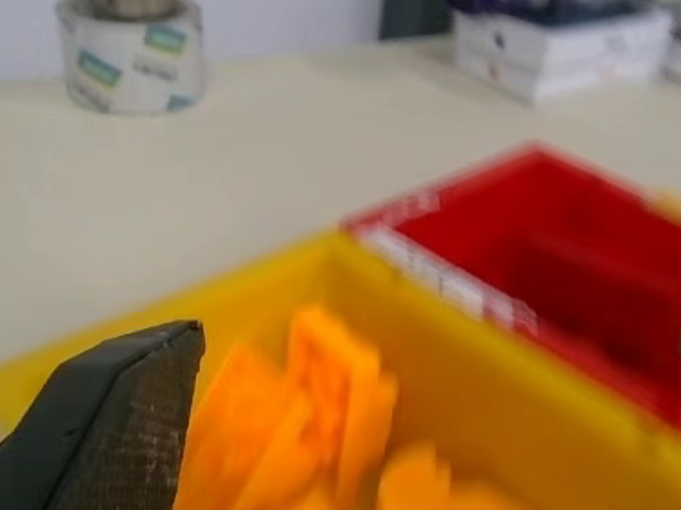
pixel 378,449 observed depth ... 22.7 cm
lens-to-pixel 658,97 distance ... 62.6 cm
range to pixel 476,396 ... 20.5 cm
